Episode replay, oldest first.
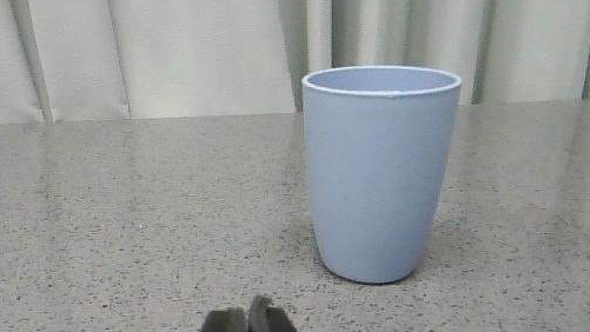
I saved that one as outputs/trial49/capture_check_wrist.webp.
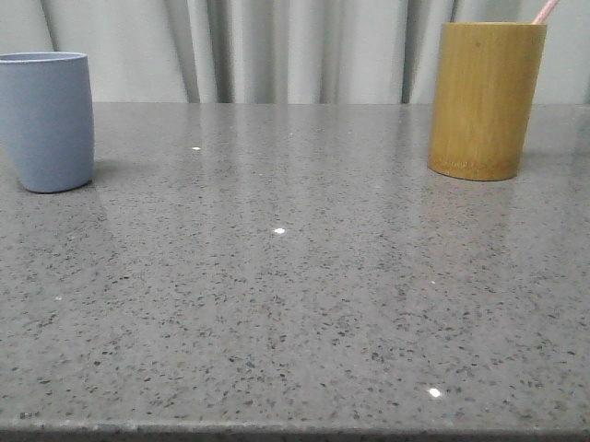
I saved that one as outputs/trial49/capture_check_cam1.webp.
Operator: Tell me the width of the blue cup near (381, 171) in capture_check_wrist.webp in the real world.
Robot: ~6.8 centimetres
